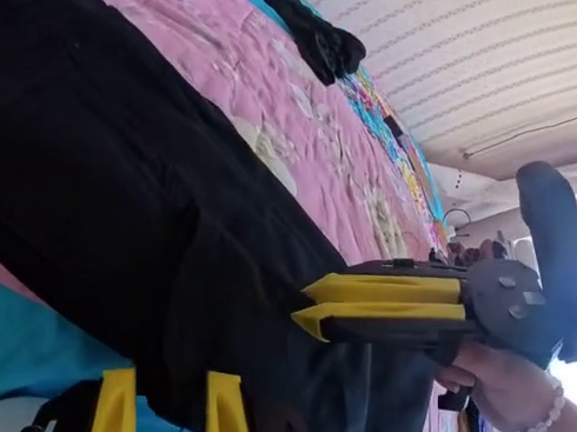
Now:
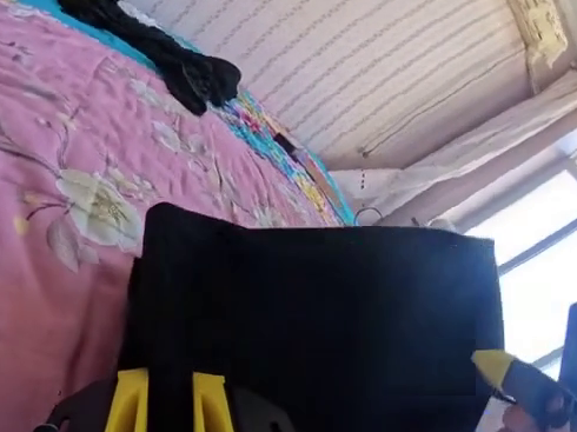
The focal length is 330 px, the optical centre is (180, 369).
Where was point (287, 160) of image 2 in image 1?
[394, 144]
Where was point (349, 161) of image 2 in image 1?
[448, 158]
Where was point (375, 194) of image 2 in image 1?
[467, 197]
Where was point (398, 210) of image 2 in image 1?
[486, 219]
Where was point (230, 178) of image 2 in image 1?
[348, 152]
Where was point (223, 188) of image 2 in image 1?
[342, 161]
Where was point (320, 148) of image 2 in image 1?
[424, 138]
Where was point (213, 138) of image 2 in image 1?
[337, 110]
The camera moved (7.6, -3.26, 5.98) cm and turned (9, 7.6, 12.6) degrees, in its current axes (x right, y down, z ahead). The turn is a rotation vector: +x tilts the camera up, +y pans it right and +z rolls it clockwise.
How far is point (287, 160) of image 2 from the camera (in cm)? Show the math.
Same point in image 1: (394, 144)
Lens distortion: too large to triangulate
Depth by eye ≈ 116.6 cm
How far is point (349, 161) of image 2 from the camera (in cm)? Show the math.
Same point in image 1: (448, 158)
Lens distortion: too large to triangulate
Depth by eye ≈ 205.1 cm
